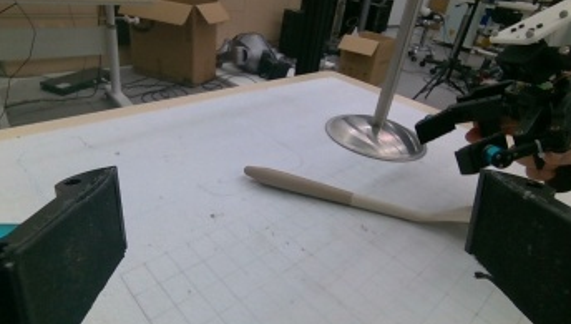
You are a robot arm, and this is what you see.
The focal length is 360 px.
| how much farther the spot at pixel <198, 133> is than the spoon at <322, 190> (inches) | 4 |
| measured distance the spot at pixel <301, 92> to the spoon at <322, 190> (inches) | 13 |
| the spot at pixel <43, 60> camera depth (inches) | 83 |
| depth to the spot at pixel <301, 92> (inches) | 27 |
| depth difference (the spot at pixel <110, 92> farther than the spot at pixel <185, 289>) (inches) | 67 |
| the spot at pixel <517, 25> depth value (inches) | 13 |
